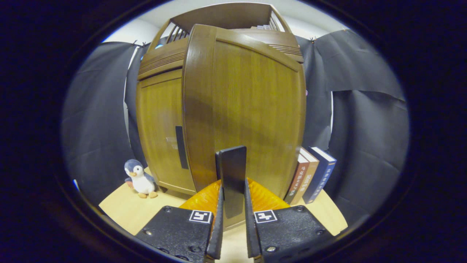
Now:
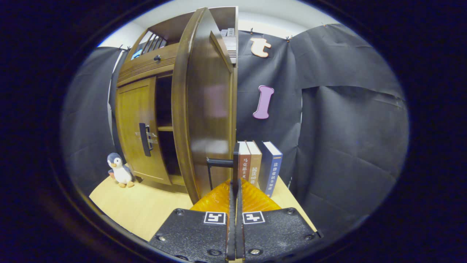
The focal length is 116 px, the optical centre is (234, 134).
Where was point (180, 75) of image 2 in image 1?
moved
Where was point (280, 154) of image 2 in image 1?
[334, 160]
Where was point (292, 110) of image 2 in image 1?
[323, 113]
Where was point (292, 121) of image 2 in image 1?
[323, 124]
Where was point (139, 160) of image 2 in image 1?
[169, 170]
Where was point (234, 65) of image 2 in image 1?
[300, 63]
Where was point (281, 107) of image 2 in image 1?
[314, 110]
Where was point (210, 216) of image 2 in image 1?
on the gripper
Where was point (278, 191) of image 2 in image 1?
[320, 196]
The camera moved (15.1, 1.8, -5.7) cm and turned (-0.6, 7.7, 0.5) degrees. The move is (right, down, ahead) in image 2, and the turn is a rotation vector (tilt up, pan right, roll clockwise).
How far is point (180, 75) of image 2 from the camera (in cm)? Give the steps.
Same point in image 1: it moved, so can't triangulate
Depth by eye ~ 8.3 cm
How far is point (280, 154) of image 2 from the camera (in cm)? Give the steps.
Same point in image 1: (334, 160)
Lens distortion: too large to triangulate
Depth by eye ~ 40.3 cm
